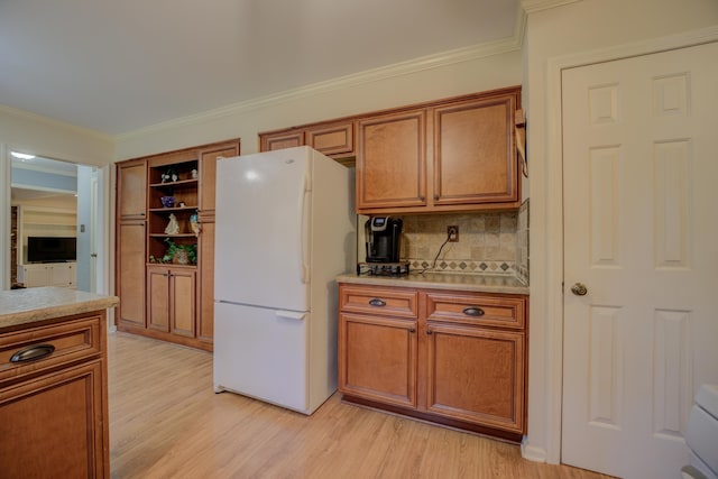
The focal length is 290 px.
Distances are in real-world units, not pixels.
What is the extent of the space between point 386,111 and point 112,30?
1.84 meters

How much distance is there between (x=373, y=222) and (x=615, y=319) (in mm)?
1438

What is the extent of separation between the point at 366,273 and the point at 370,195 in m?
0.59

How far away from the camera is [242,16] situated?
173 centimetres

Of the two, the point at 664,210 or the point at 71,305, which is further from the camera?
the point at 664,210

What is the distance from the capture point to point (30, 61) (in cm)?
216

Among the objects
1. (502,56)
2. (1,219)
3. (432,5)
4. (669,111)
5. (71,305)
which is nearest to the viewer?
(71,305)

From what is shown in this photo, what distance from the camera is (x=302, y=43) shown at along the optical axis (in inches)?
77.7

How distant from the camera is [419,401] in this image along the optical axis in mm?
1775

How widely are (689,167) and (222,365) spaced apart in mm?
2912

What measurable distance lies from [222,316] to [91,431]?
1019 millimetres

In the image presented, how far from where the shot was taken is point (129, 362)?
2693 millimetres

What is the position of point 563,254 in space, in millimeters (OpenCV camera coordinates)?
(1049, 75, 1479)

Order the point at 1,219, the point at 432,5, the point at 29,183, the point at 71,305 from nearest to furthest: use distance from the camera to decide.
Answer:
the point at 71,305, the point at 432,5, the point at 1,219, the point at 29,183

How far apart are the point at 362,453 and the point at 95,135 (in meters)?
4.55

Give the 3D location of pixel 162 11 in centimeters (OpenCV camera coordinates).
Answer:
(-116, -134, 170)

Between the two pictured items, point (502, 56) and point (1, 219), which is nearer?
point (502, 56)

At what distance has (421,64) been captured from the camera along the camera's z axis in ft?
7.12

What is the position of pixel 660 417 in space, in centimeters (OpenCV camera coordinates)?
(140, 83, 134)

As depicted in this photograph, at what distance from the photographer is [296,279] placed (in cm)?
185

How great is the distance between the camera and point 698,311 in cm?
129

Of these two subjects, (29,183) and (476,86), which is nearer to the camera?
(476,86)

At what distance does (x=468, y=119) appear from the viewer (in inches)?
74.7
